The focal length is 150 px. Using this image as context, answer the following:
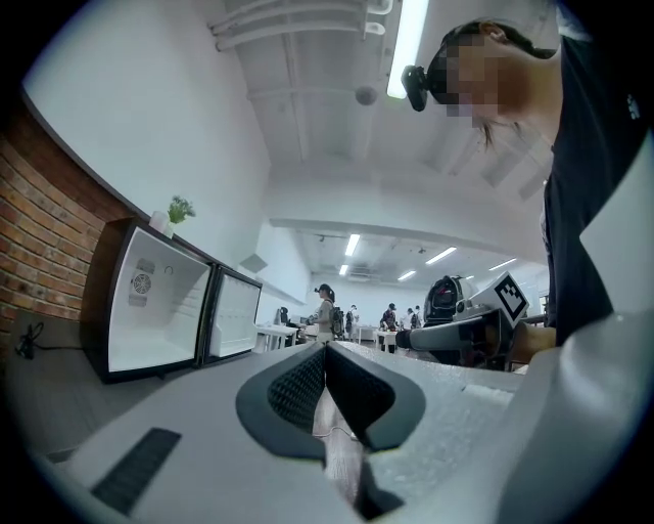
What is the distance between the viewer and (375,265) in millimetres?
5221

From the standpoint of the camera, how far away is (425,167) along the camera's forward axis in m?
2.12

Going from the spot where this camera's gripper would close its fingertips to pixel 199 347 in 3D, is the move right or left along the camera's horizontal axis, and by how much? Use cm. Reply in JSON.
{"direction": "left", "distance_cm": 56.7}

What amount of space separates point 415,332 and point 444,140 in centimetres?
289.7

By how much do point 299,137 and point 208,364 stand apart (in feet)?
8.16

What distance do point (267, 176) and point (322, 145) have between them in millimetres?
960

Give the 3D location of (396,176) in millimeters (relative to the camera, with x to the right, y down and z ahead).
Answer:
(1085, -1310, 2057)

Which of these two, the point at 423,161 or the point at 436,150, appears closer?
the point at 436,150

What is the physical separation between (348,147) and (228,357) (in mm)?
2741

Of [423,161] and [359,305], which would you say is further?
[359,305]

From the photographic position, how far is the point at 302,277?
4989mm

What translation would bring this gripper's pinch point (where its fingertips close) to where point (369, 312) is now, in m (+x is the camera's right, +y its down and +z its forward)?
(1.498, 1.695, 4.979)

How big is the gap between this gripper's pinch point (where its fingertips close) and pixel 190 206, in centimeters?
92.5

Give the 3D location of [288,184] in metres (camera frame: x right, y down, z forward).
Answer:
(-0.532, -1.109, 2.036)

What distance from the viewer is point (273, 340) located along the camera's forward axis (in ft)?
9.78

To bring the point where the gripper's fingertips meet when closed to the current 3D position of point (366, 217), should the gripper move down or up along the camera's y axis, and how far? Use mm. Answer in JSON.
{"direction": "up", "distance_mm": 616}

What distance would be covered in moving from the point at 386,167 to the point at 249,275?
2.56 meters

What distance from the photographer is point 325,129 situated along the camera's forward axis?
1.76 meters

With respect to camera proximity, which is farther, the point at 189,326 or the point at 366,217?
the point at 366,217

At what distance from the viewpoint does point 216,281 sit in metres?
0.62

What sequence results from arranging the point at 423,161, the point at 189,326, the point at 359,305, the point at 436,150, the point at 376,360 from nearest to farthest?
the point at 376,360 < the point at 189,326 < the point at 436,150 < the point at 423,161 < the point at 359,305

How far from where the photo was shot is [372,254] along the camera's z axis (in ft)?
14.92

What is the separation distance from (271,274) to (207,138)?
2.22 m

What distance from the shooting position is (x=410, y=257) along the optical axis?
14.475 ft

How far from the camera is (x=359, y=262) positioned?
5.16 m

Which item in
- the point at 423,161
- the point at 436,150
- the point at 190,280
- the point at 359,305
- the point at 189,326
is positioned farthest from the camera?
the point at 359,305

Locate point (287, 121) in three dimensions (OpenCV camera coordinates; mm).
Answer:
(-485, -1789, 1521)
